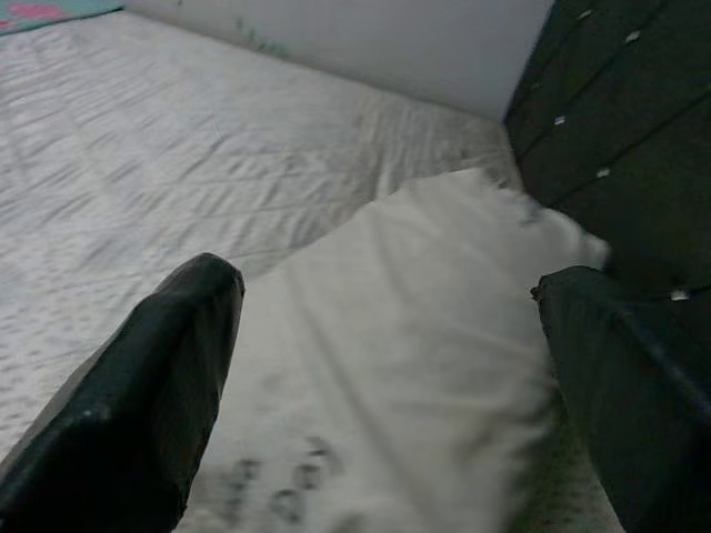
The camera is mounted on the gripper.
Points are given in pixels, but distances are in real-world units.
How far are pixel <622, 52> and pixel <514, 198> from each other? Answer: 0.351 m
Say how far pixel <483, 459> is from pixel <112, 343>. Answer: 0.328 m
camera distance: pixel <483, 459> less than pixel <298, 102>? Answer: Yes
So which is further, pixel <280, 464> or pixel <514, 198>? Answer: Pixel <514, 198>
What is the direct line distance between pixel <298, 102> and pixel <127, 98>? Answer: 0.386 m
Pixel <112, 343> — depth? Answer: 0.066 m
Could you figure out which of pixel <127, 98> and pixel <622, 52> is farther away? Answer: Pixel <127, 98>
